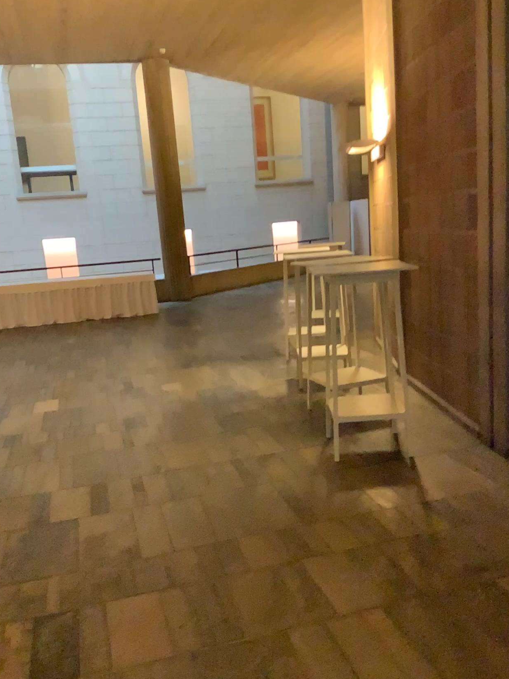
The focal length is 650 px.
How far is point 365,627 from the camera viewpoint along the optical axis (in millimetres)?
2376

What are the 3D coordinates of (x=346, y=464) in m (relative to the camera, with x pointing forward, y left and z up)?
(3.97, -0.56, -0.76)

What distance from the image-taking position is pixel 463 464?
12.5 feet

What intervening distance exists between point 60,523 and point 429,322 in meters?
3.03

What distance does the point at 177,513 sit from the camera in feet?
11.4

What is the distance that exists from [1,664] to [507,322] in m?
3.04

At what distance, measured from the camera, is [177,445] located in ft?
14.9

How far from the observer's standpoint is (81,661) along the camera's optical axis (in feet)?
7.58

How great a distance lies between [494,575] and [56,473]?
2699mm

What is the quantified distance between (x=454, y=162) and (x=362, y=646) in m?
3.18

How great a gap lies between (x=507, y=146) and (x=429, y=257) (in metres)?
1.34

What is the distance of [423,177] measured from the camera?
4937mm

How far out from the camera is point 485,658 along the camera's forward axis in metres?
2.16

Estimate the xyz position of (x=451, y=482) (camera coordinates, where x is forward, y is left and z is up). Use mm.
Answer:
(3578, -1083, -788)

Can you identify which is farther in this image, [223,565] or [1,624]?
[223,565]

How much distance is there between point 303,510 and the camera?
3.38 m

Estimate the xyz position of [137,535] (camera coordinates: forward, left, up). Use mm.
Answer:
(3239, 584, -974)

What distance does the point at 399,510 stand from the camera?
129 inches

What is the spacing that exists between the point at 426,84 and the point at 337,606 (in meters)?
3.76
